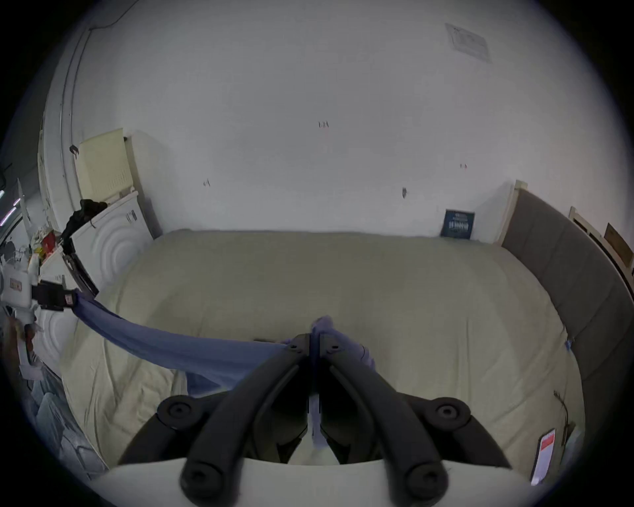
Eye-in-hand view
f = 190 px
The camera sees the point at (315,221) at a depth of 87.8 centimeters.
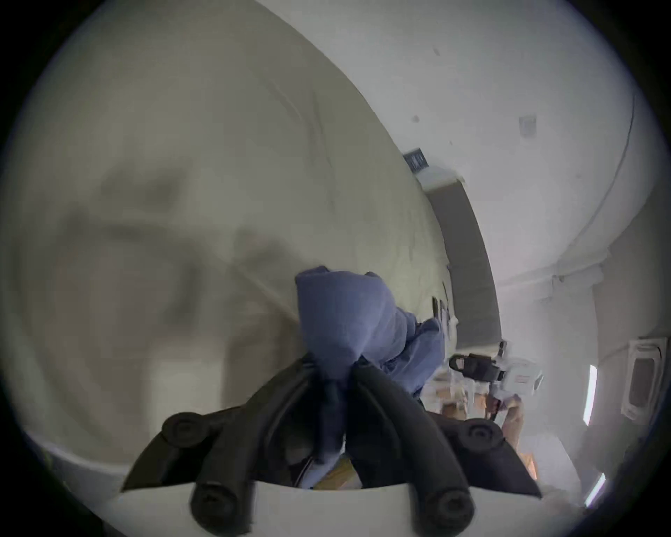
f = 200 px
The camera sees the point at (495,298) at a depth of 89.1 centimeters.
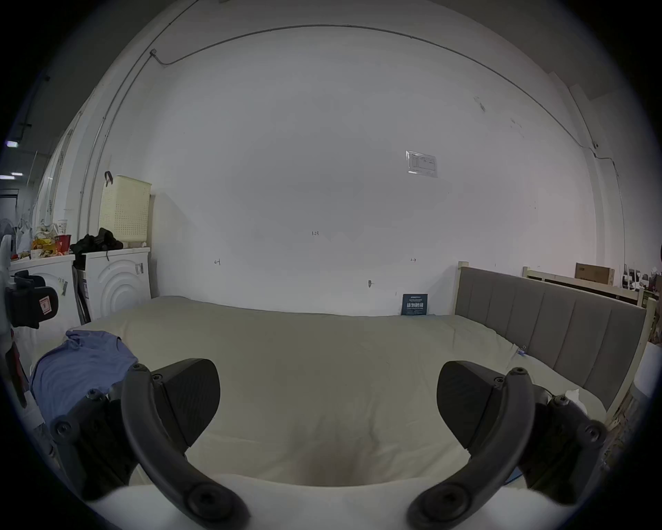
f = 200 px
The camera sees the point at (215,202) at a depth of 111.0 centimeters.
